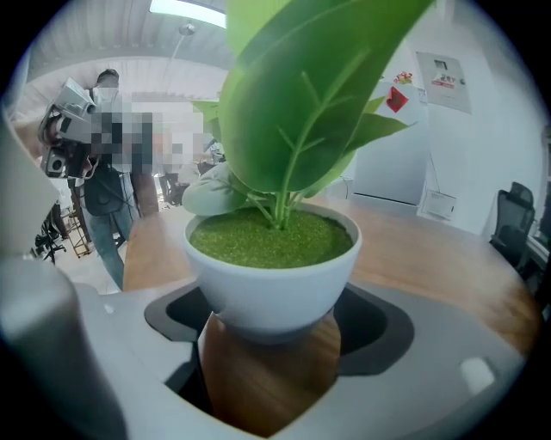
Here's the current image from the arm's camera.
(1) Depth reading at point 172,220 in cm?
Solution: Roughly 29.3cm.
(2) Is point 364,241 more than 15cm from where the picture was taken? Return a boolean.
Solution: True
(3) How far does point 357,273 lie from the point of view of this shot in cm?
Solution: Somewhere near 13.4cm.
(4) How far does point 166,266 lie from the point of view of this shot in cm?
Solution: Point 166,266 sits about 14.2cm away.
